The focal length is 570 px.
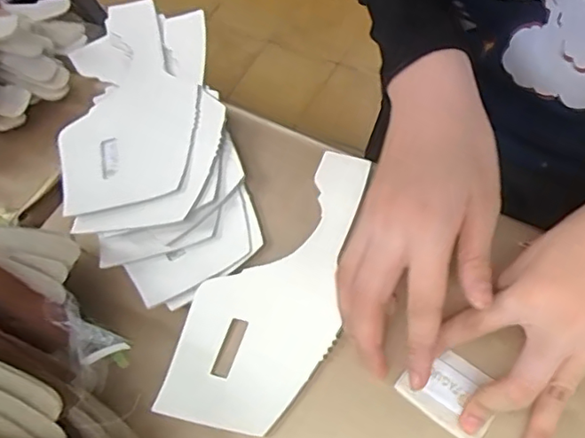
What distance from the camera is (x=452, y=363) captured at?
1.014 feet

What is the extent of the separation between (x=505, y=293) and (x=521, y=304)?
0.012m

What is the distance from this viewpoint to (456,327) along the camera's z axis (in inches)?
11.76

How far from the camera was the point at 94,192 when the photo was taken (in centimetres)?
39.6

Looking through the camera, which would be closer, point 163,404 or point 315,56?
point 163,404

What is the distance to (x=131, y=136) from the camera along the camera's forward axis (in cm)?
42.1

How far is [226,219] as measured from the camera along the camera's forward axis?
15.21 inches

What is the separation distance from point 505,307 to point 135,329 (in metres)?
0.222

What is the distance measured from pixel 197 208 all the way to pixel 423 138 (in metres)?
0.159

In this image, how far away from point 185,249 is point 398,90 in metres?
0.168

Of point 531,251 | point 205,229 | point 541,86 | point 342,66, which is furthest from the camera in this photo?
point 342,66

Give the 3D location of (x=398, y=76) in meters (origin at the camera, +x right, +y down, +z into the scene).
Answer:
(0.060, -0.080, 0.313)

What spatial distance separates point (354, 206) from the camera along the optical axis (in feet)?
1.206

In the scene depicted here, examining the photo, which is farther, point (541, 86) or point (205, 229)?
point (205, 229)

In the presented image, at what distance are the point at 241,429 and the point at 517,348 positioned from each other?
0.161 metres

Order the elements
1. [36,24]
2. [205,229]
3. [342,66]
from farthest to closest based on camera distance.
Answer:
1. [342,66]
2. [36,24]
3. [205,229]

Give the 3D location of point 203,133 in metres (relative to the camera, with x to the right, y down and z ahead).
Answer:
(-0.056, -0.058, 0.406)

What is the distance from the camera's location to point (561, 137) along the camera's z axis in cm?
38.4

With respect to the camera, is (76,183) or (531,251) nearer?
(531,251)

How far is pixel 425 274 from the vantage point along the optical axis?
0.281 meters

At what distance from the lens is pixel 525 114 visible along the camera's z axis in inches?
15.48

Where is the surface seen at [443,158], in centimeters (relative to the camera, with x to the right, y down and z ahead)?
(7.9, -3.2, 28.5)
